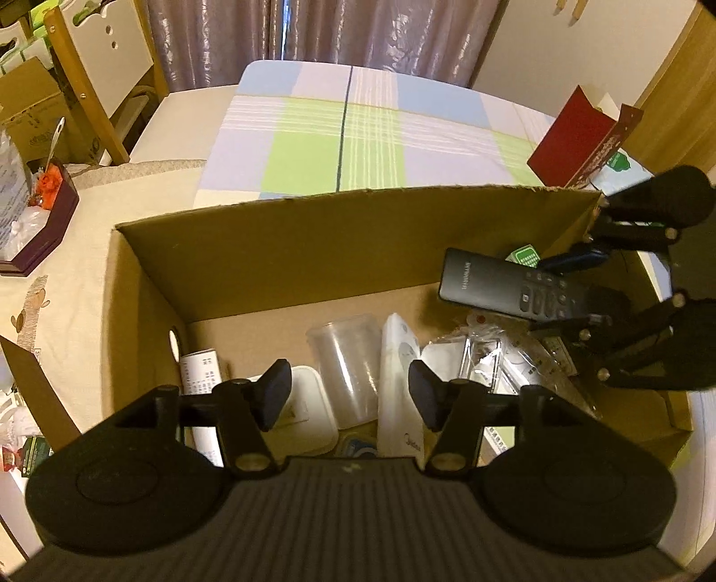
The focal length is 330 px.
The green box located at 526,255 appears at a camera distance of 25 cm.
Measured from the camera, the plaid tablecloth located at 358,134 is 36 cm away.
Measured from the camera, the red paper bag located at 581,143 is 30 cm away.
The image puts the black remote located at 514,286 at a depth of 20 cm.
